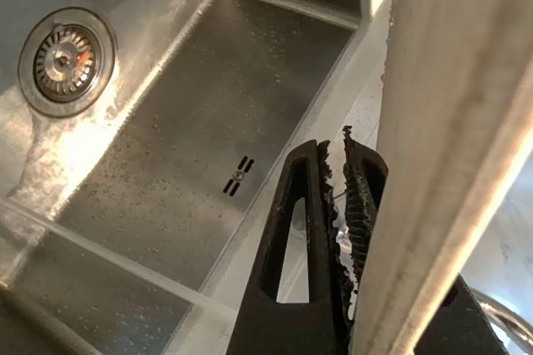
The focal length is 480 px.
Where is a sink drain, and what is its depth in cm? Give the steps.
Pixel: (66, 63)
Endpoints: (41, 112), (91, 12)
Size in the image = sqrt((91 - 41)^2 + (112 - 12)^2) = 112 px
True size ≈ 11.5 cm
Distance = focal length * true size / size in the image = 480 * 11.5 / 112 = 49.3 cm
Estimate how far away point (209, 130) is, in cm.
57.1
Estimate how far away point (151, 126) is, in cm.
57.8
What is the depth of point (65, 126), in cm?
51.5
